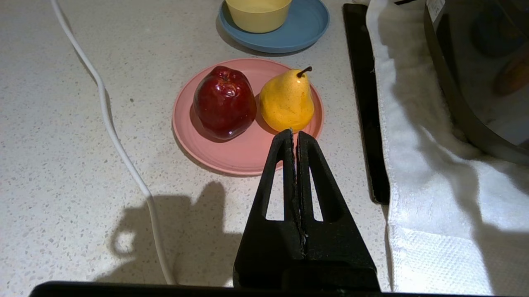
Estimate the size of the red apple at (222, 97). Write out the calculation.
Real size ≈ 7.7 cm
Opposite edges: (208, 73), (242, 132)
Size in pixels = sqrt((242 - 208)^2 + (132 - 73)^2) = 68 px
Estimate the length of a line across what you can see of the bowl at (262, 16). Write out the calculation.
Real size ≈ 9.5 cm
Opposite edges: (231, 16), (286, 16)
Size in pixels = 286 - 231 = 55 px
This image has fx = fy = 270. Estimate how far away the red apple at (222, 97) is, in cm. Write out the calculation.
Depth = focal length * real size / size in pixels = 270 * 7.7 / 68 = 30.6 cm
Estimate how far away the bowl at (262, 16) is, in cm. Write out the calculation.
Depth = focal length * real size / size in pixels = 270 * 9.5 / 55 = 46.6 cm
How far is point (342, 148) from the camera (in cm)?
36.3
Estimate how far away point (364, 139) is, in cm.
37.1
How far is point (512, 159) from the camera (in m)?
0.324
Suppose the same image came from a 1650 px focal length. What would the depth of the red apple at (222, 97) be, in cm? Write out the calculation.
Depth = focal length * real size / size in pixels = 1650 * 7.7 / 68 = 186.8 cm
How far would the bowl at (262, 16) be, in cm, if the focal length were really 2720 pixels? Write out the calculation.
Depth = focal length * real size / size in pixels = 2720 * 9.5 / 55 = 469.8 cm
